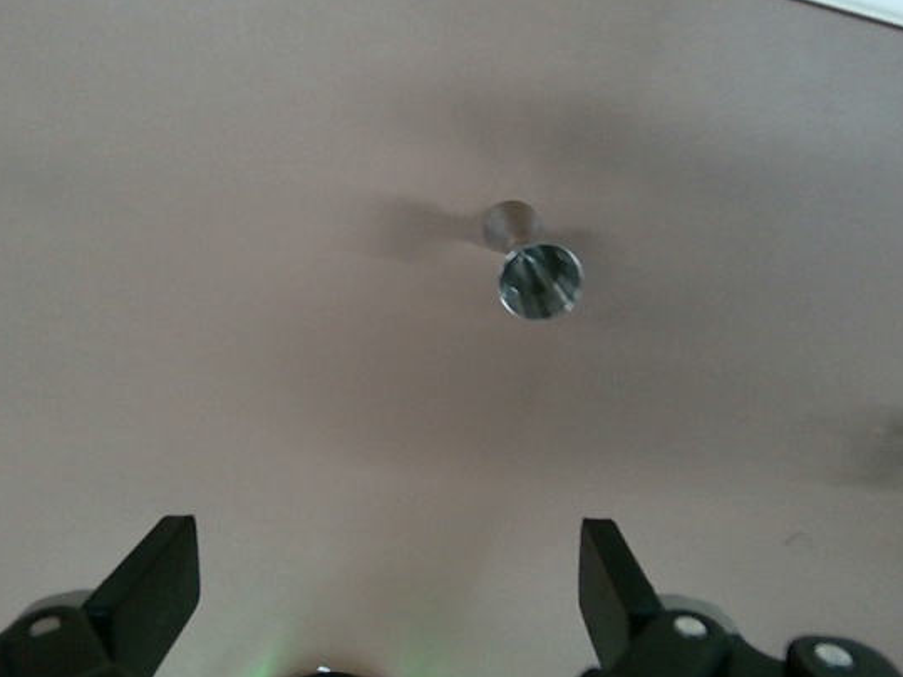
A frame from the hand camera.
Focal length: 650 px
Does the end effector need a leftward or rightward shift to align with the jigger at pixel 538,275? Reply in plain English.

From the hand's current position, the jigger at pixel 538,275 is to the right.

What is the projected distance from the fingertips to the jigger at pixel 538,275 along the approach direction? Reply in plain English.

Measured along the approach axis, the fingertips are short of the jigger at pixel 538,275 by 20.9 centimetres.

